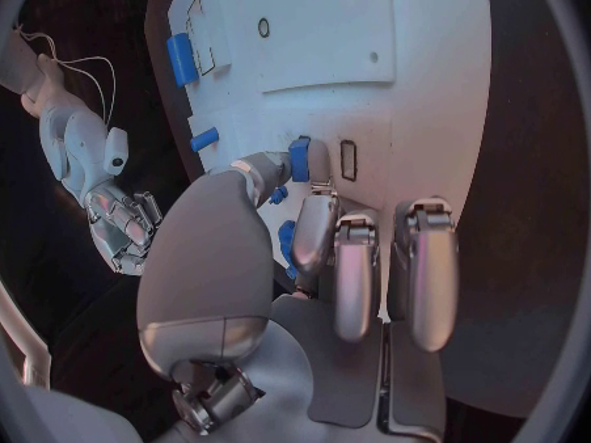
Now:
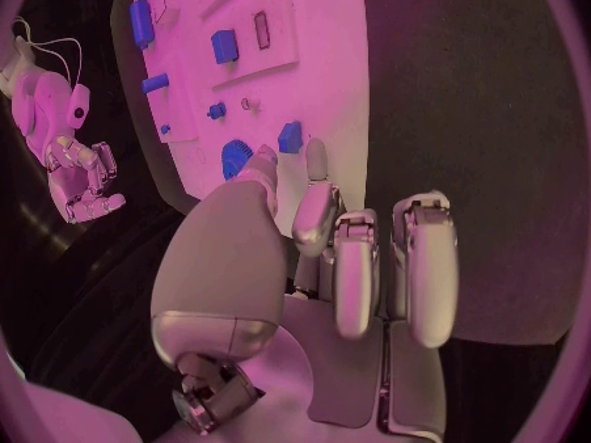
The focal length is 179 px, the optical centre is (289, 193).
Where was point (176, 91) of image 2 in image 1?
[227, 146]
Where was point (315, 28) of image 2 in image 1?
[408, 180]
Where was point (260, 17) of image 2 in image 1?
[346, 143]
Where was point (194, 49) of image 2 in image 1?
[251, 119]
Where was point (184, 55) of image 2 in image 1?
[237, 117]
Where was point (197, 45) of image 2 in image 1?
[255, 117]
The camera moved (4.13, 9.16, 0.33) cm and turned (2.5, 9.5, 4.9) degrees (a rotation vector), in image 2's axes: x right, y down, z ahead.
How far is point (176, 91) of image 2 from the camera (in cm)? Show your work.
Same point in image 1: (227, 146)
Lens distortion: too large to triangulate
Estimated depth ≈ 21.7 cm
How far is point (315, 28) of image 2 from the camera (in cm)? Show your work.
Same point in image 1: (408, 180)
Lens distortion: too large to triangulate
Estimated depth ≈ 11.2 cm
